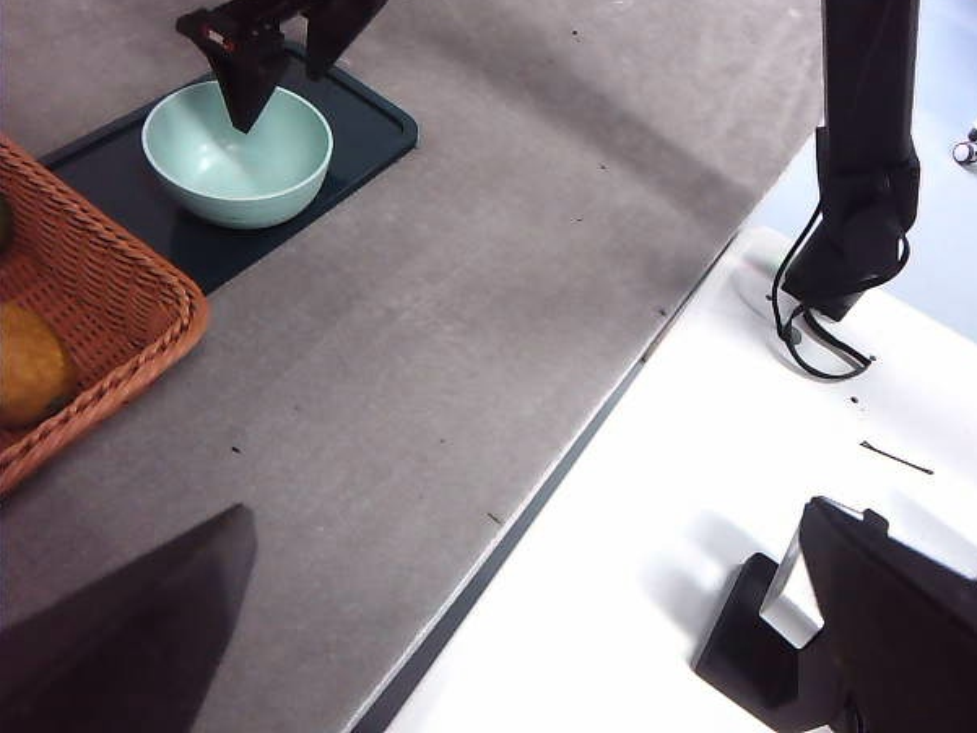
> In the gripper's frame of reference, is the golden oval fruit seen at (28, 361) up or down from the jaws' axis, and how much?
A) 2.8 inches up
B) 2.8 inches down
B)
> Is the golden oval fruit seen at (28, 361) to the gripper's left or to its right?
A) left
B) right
A)
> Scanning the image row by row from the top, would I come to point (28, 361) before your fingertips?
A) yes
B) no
A)
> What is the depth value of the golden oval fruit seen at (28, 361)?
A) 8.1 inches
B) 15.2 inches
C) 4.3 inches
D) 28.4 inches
B)
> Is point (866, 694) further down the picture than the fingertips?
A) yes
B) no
A)
